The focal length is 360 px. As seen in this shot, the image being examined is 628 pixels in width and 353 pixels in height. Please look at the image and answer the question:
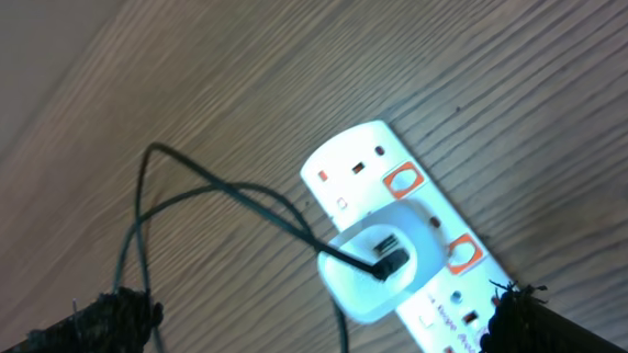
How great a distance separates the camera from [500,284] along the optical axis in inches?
7.73

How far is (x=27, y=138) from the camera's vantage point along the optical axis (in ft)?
1.353

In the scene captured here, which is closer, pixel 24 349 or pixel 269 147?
pixel 24 349

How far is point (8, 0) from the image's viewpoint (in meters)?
0.326

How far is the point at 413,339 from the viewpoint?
0.235 metres

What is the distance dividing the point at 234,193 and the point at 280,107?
0.079 meters

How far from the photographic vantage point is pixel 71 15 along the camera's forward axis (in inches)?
13.51

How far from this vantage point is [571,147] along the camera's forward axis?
20.1cm

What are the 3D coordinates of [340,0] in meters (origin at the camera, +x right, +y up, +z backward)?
(0.020, 0.129, -0.259)

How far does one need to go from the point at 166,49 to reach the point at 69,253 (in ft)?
0.786

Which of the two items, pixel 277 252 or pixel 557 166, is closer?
pixel 557 166

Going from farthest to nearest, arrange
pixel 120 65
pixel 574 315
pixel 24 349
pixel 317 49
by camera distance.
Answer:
1. pixel 120 65
2. pixel 317 49
3. pixel 574 315
4. pixel 24 349

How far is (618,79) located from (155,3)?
14.31 inches

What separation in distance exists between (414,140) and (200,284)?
215mm

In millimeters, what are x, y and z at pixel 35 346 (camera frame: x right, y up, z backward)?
(-48, -30, -63)

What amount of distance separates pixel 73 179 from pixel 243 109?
22.2cm

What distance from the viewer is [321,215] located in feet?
0.867

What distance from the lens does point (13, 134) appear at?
1.374ft

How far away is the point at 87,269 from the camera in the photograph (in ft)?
1.212

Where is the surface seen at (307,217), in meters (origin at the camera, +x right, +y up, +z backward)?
(-0.004, -0.031, -0.269)

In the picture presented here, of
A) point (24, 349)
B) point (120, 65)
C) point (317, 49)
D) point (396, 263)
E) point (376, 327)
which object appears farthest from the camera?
point (120, 65)

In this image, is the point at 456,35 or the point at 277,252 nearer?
the point at 456,35

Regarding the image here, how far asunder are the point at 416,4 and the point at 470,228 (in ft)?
0.500
